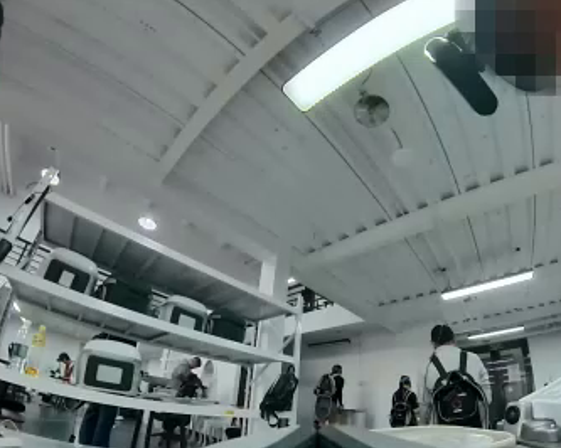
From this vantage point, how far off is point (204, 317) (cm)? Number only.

171.0

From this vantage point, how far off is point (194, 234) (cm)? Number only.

328.0

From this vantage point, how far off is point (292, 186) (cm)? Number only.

255.5

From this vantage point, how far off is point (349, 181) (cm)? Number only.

240.3

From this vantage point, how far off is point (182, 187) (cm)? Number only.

256.3

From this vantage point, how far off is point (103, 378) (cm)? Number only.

99.5

